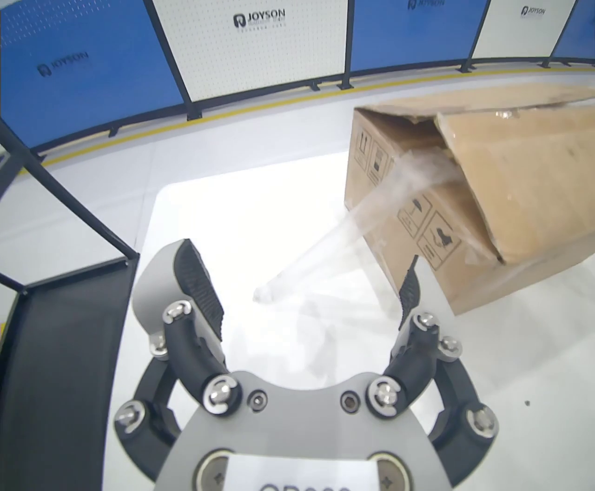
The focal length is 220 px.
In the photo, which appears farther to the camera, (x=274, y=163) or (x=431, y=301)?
(x=274, y=163)

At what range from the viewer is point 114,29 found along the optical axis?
4.548ft

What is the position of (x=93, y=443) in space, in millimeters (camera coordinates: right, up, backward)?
(-394, -374, -372)

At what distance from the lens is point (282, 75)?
6.268ft

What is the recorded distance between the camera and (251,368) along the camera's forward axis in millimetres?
260

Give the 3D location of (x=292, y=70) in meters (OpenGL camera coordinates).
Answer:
(-0.084, 1.539, -1.892)

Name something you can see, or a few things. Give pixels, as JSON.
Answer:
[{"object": "box", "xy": [465, 186]}]

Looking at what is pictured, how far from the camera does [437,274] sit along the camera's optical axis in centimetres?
20.1

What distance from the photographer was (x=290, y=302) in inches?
11.97

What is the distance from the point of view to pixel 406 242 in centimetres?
23.8

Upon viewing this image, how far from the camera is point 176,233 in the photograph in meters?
0.39

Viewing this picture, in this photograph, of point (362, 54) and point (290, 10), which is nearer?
point (290, 10)

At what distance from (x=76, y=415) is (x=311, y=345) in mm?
532

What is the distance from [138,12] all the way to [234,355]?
7.577 feet

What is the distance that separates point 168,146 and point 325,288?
2046 millimetres

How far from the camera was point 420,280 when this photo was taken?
104 millimetres

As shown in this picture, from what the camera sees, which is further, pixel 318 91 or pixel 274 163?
pixel 318 91

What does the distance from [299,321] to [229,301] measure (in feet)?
0.34
